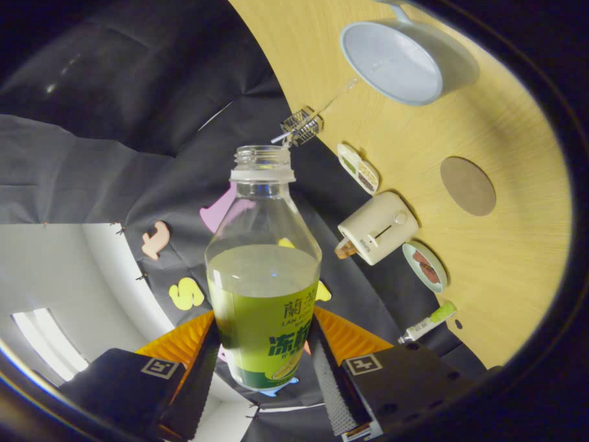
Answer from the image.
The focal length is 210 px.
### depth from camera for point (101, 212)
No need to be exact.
89cm

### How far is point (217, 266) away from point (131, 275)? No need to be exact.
154cm

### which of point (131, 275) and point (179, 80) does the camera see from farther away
Point (131, 275)

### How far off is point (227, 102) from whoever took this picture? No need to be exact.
84cm

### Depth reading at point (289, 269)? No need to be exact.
9cm

